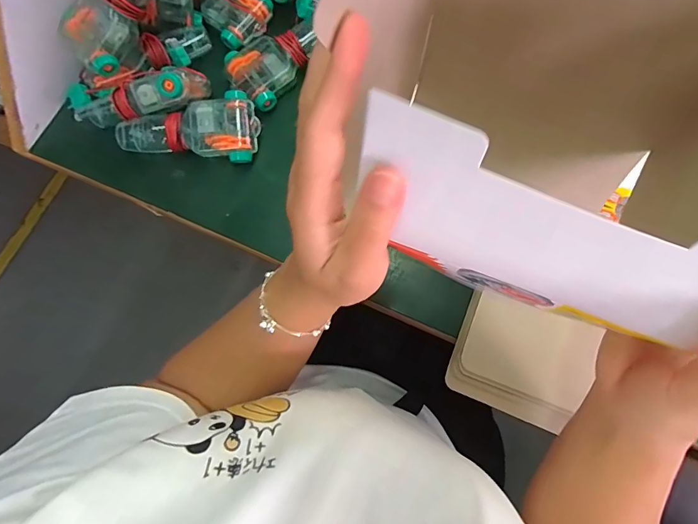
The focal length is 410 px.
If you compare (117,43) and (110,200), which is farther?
(110,200)

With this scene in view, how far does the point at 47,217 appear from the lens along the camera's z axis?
1197 mm

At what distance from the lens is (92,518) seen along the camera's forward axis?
0.184 metres

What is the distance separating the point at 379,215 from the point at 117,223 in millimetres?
1285

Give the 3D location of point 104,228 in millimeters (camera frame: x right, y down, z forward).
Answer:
(-703, -106, 1246)

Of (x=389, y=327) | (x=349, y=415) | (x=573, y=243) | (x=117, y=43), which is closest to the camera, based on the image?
(x=573, y=243)

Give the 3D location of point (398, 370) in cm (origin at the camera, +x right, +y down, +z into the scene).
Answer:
(6.5, 13.3, 52.1)

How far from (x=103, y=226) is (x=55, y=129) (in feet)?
3.022

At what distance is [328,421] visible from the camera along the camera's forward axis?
24.7 centimetres

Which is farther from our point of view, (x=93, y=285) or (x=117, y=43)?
(x=93, y=285)

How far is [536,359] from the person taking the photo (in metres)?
0.331

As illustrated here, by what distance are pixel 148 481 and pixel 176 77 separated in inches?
12.24

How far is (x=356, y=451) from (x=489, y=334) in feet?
0.523

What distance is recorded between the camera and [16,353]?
122.5 centimetres

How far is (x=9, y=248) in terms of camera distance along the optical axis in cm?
120.6

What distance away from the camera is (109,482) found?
196 millimetres

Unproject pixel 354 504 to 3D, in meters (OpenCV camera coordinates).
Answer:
(0.004, 0.119, 0.217)

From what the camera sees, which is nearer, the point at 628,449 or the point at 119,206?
the point at 628,449

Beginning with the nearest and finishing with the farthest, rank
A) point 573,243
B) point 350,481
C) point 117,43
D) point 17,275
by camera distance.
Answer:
point 573,243
point 350,481
point 117,43
point 17,275

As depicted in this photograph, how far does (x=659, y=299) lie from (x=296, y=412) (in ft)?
0.643

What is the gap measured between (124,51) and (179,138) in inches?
3.88

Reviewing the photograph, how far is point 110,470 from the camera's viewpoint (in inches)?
7.88

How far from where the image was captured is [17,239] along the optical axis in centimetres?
121.3
